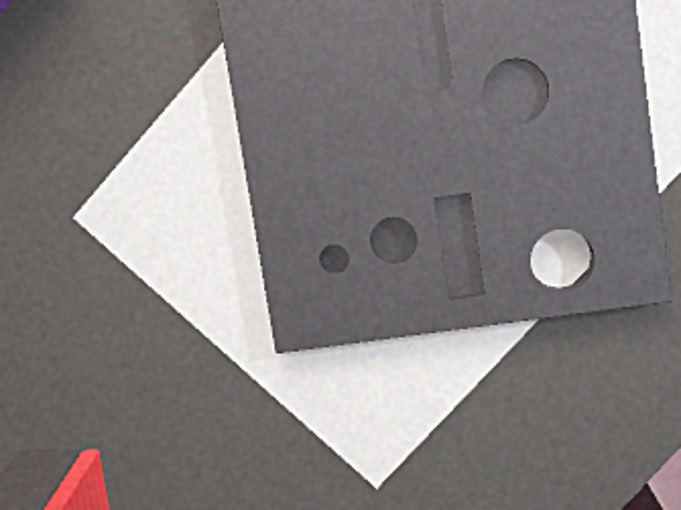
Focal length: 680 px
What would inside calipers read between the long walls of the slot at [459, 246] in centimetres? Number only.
1.8

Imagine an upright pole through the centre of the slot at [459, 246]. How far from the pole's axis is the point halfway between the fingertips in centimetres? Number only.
1.5

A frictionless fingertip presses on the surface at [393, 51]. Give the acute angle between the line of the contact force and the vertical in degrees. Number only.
0

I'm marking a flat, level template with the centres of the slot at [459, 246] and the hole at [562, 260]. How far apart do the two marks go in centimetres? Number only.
4.9

